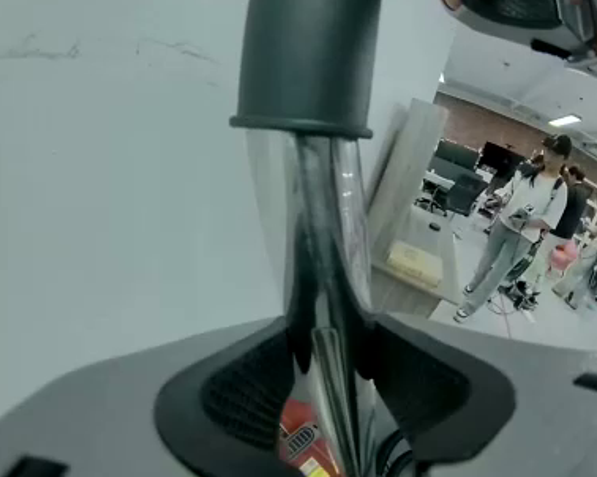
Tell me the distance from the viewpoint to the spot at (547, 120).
Around 122.9 inches.

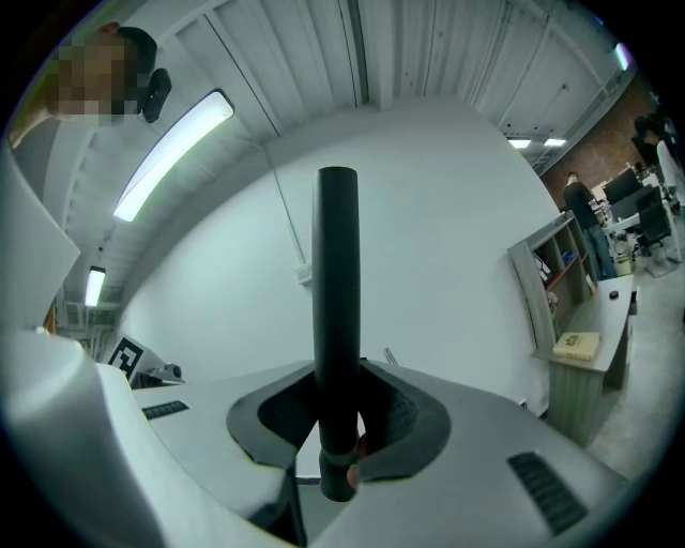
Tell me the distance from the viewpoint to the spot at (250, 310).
Around 33.3 inches.

